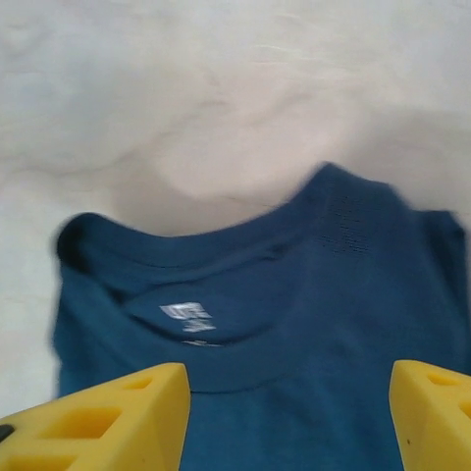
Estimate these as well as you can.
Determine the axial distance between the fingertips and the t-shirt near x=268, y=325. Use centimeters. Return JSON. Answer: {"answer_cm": 8.3}
